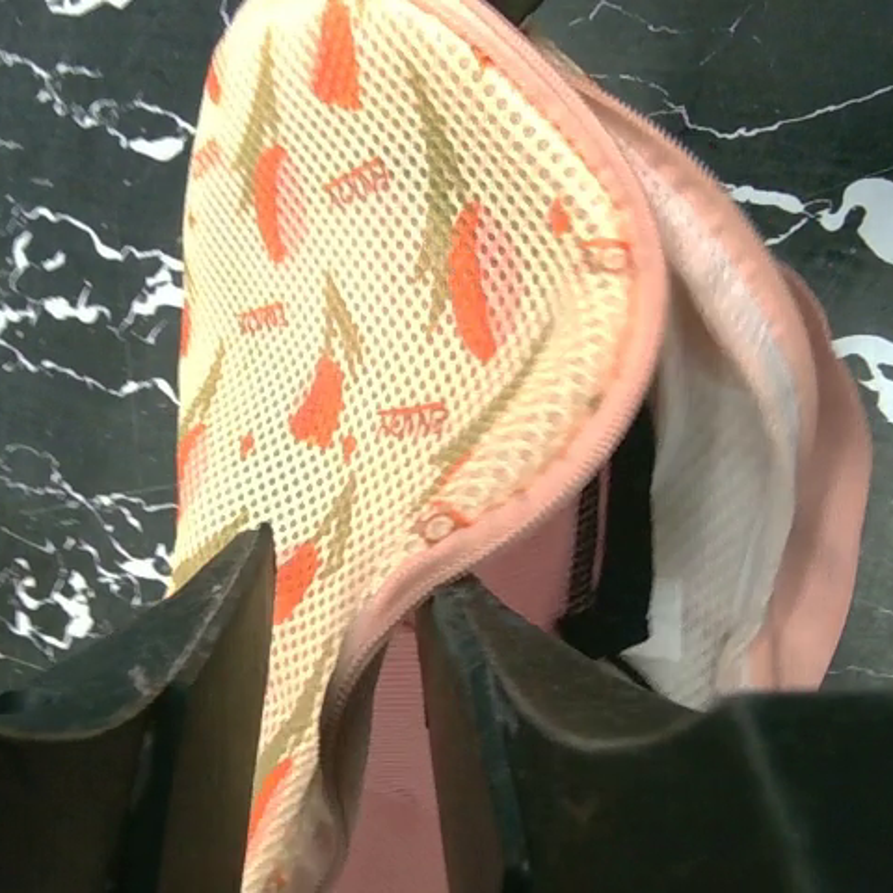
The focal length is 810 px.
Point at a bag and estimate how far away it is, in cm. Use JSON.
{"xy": [484, 278], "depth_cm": 14.1}
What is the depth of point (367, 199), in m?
0.157
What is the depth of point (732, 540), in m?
0.157
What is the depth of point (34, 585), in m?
0.318
